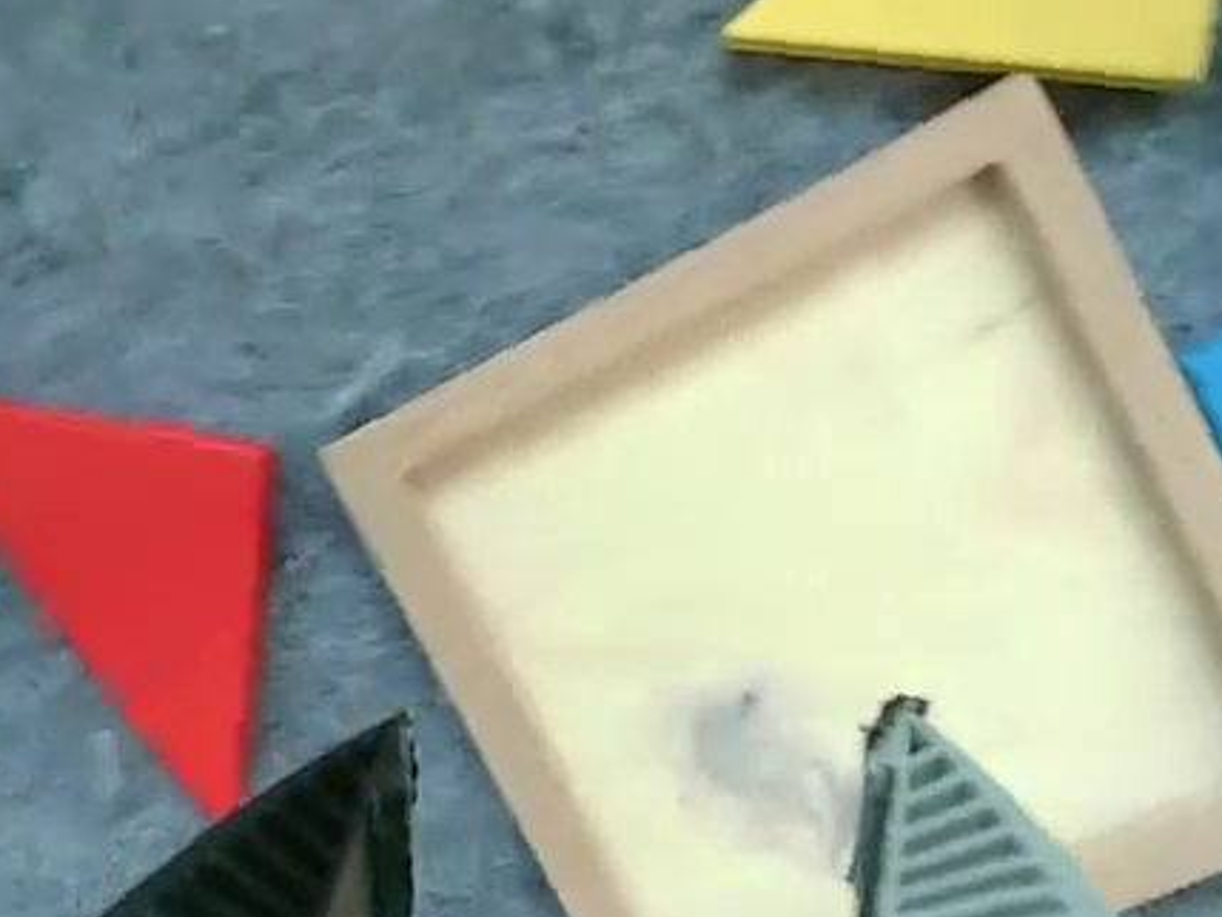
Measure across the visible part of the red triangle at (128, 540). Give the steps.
Physical size ≈ 4.5 cm
Edges: (46, 607), (250, 442)
Size in pixels = √((250 − 46)² + (607 − 442)²) = 262 px
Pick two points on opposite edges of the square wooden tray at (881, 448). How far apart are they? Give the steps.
Physical size ≈ 12.1 cm
Edges: (499, 786), (1205, 434)
Size in pixels = √((1205 − 499)² + (786 − 434)²) = 789 px
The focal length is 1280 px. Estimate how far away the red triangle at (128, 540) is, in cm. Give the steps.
Distance = focal length × physical size ÷ size in pixels = 1280 × 4.5 ÷ 262 = 22.0 cm
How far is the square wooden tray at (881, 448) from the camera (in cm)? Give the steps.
Distance = focal length × physical size ÷ size in pixels = 1280 × 12.1 ÷ 789 = 19.6 cm
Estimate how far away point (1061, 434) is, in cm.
19.8
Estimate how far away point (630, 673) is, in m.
0.211
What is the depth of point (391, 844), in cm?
12.2
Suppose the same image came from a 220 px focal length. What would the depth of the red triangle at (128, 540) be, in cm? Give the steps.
Distance = focal length × physical size ÷ size in pixels = 220 × 4.5 ÷ 262 = 3.8 cm
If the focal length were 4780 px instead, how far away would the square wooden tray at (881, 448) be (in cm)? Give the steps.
Distance = focal length × physical size ÷ size in pixels = 4780 × 12.1 ÷ 789 = 73.3 cm
